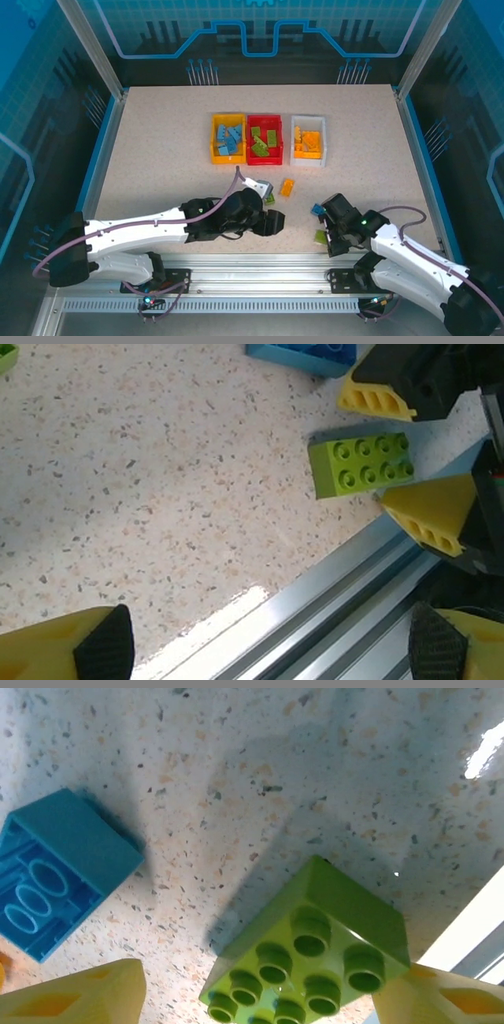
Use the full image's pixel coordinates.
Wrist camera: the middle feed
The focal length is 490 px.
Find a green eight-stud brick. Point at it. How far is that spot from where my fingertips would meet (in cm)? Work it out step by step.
Where the fingertips would meet: pixel (272, 634), depth ≈ 9.3 cm
Green eight-stud brick: pixel (361, 462), depth ≈ 28.6 cm
Forward = object depth − fingertip depth = 28.6 − 9.3 = 19.3 cm
Right of the fingertips ≈ 5.5 cm
Down from the fingertips ≈ -3.0 cm
Straight-line distance = √(forward² + right² + down²) = √(19.3² + 5.5² + (-3.0)²) = 20.3 cm
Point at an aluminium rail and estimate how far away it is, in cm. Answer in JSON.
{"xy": [366, 619], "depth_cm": 29.5}
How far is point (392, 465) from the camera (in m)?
0.297
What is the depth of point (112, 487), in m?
0.231
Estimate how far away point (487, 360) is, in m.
0.210
